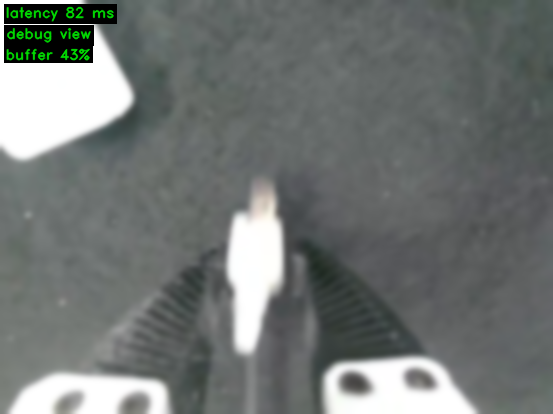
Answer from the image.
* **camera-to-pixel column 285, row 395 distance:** 15.8 cm.
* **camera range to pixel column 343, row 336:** 9.0 cm.
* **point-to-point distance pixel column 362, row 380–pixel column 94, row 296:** 9.5 cm.
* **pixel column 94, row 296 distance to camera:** 13.3 cm.
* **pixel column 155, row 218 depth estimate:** 12.3 cm.
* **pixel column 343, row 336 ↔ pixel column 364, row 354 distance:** 0.6 cm.
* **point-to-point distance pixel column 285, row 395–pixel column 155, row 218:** 8.9 cm.
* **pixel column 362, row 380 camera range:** 7.9 cm.
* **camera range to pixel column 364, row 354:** 8.5 cm.
